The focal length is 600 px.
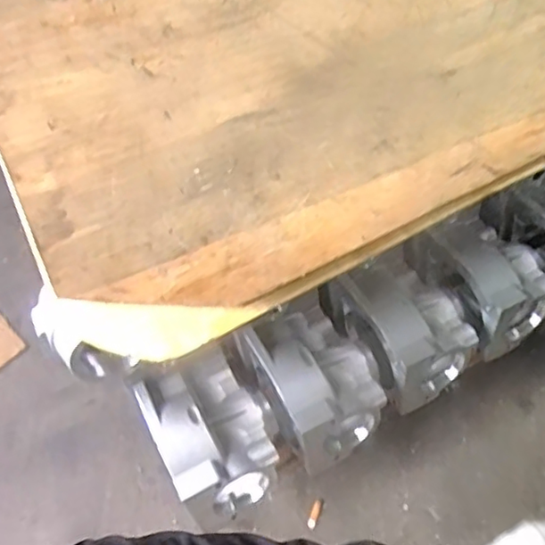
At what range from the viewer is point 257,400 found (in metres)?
0.846

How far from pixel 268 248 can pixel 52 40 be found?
71.0 centimetres

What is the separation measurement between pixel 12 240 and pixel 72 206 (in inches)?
33.28

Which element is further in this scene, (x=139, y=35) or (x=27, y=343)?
(x=27, y=343)

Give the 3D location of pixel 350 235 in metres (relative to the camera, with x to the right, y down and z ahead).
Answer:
(0.089, -0.043, 0.681)

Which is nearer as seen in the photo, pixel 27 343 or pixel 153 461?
pixel 153 461

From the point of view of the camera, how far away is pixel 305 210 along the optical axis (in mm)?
721

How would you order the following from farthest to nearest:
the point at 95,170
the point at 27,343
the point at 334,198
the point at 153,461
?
1. the point at 27,343
2. the point at 153,461
3. the point at 95,170
4. the point at 334,198

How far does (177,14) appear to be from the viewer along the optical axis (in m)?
1.127

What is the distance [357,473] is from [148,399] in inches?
16.68

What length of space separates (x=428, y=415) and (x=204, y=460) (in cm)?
45.7

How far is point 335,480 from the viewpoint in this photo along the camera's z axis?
3.419 ft

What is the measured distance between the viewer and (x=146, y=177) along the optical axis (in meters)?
0.802

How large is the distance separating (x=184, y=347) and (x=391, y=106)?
453 millimetres

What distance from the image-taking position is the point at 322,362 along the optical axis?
0.833 m

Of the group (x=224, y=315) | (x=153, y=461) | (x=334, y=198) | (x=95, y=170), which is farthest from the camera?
(x=153, y=461)

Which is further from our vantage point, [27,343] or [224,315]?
[27,343]

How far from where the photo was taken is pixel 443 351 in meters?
0.819

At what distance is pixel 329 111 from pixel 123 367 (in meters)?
0.455

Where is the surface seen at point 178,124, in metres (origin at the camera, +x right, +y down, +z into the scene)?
(-0.140, -0.222, 0.893)

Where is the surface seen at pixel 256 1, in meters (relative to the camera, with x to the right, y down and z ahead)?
(-0.031, -0.516, 1.125)

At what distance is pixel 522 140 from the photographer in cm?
75.5

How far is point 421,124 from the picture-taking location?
808 millimetres
